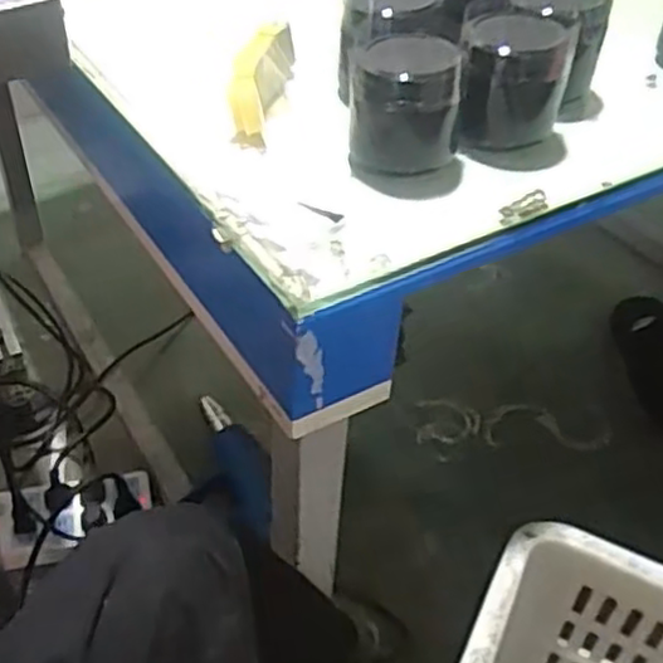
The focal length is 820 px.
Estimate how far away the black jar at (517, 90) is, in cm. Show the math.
Opposite edges: (515, 12), (515, 151)
Physical span ~ 9.0 cm
Span in pixels = 151 - 12 = 139 px
Distance = focal length * physical span / span in pixels = 820 * 9.0 / 139 = 53.1 cm
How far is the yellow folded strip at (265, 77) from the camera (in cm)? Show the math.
Opposite edges: (285, 22), (236, 143)
Physical span ~ 9.2 cm
Span in pixels = sqrt((285 - 236)**2 + (143 - 22)**2) = 131 px
Distance = focal length * physical span / span in pixels = 820 * 9.2 / 131 = 57.6 cm
